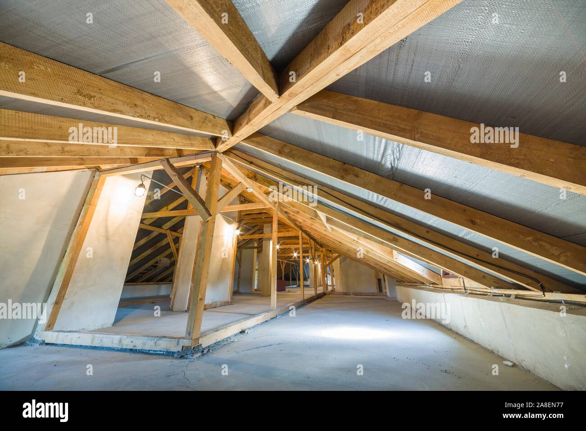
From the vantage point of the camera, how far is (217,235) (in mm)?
6012

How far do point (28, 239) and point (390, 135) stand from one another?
4320 mm

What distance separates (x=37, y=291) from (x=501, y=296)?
5915 mm

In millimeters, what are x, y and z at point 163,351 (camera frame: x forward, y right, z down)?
(2432, -1452, 1533)

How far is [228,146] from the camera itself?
108 inches

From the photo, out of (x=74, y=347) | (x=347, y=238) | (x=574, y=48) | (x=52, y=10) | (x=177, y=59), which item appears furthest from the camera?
(x=347, y=238)

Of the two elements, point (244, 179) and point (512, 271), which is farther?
point (244, 179)

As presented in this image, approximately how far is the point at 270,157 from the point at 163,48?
175 cm

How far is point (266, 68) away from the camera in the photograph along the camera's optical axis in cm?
134

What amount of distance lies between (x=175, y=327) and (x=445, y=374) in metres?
3.26

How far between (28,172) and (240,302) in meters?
5.25

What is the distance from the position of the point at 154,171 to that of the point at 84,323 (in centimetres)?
472

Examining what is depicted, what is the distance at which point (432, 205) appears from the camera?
188 cm

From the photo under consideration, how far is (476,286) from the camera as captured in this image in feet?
10.4

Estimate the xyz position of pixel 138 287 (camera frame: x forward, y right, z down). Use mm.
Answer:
(8266, -5901, 2748)

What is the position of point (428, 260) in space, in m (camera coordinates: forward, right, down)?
(3.04, 1.89, 0.63)

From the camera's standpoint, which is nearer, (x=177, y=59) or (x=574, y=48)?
(x=574, y=48)

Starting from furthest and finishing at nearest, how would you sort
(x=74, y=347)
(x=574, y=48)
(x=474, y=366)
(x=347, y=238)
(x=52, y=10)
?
(x=347, y=238) → (x=74, y=347) → (x=474, y=366) → (x=52, y=10) → (x=574, y=48)

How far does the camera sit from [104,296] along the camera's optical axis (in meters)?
3.36

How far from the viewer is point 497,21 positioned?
32.2 inches

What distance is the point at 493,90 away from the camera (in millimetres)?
1026

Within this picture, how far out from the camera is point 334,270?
1333 cm

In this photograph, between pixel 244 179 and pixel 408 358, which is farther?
pixel 244 179
